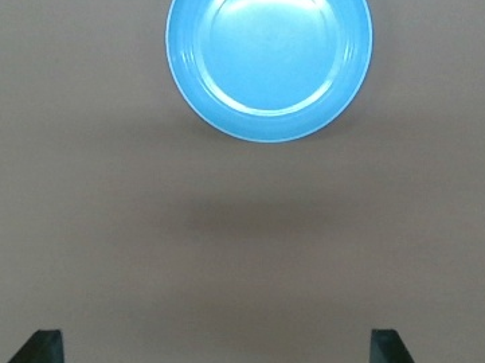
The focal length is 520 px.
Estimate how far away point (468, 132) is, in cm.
53.4
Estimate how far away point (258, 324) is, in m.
0.59
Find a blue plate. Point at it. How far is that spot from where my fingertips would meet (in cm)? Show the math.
Where the fingertips would meet: pixel (218, 341), depth ≈ 16.4 cm
Blue plate: pixel (269, 27), depth ≈ 51.4 cm
Ahead = object depth - fingertip depth = 51.4 - 16.4 = 35.0 cm
Right of the fingertips ≈ 2.8 cm
Down from the fingertips ≈ -17.7 cm
Total distance = sqrt(ahead^2 + right^2 + down^2) = sqrt(35.0^2 + 2.8^2 + (-17.7)^2) = 39.3 cm
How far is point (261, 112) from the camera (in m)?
0.53
